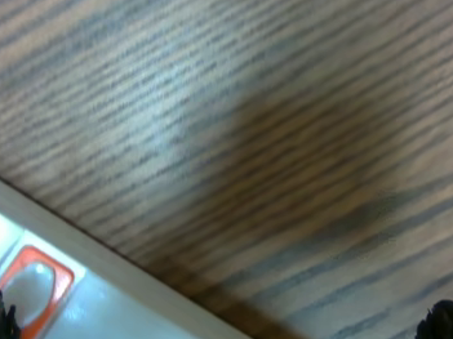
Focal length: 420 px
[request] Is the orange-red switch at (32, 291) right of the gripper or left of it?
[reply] left
